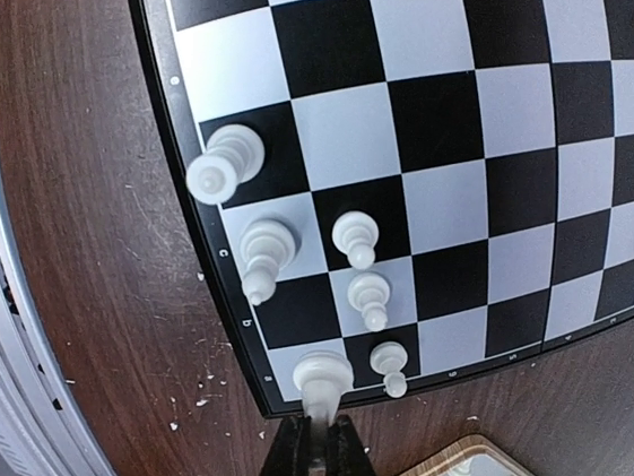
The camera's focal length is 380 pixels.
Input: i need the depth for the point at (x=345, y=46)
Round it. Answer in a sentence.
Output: The point at (x=345, y=46) sits about 11 centimeters away.
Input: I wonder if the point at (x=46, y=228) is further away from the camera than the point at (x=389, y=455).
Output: no
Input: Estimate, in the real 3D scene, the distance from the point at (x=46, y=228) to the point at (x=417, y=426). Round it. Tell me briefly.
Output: Close to 22 centimeters.
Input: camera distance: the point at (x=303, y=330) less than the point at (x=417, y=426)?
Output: yes
